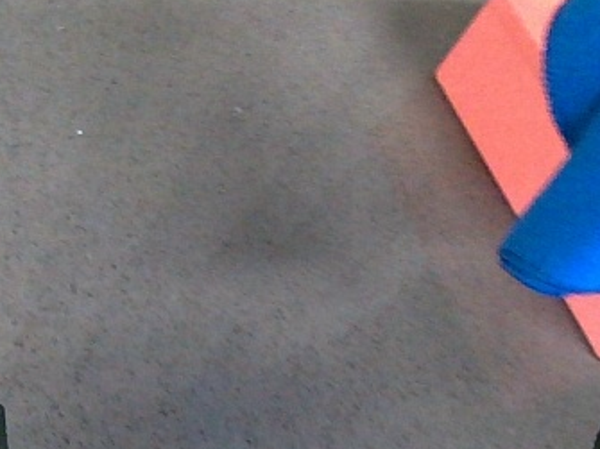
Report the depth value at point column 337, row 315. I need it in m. 0.481 m
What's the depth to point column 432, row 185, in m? 0.600 m
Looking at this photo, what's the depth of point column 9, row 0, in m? 0.500 m
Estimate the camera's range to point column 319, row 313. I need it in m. 0.475 m
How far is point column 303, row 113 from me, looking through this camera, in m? 0.578 m
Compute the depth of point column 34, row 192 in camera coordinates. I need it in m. 0.422 m
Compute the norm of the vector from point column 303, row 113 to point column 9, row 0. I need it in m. 0.232 m
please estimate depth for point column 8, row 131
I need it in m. 0.437 m
